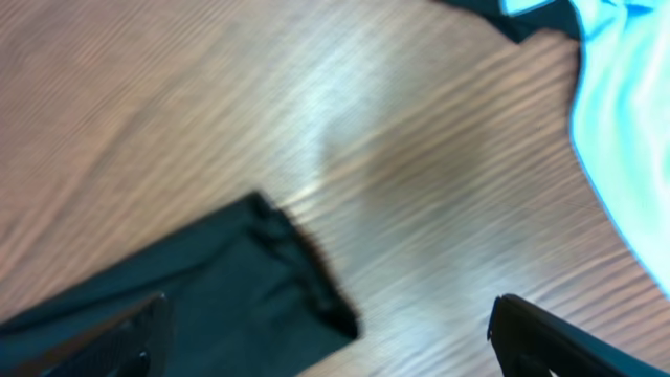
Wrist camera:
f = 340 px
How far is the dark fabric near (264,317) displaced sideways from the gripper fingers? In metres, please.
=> Roughly 0.056 m left for the dark fabric near (264,317).
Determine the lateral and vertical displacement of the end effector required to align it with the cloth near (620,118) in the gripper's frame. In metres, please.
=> The alignment correction needed for the cloth near (620,118) in the gripper frame is 0.181 m right and 0.022 m up.
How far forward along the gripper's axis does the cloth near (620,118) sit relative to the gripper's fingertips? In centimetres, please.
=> Estimated 14.0 cm.
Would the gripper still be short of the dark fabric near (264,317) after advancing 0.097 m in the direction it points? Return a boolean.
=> True
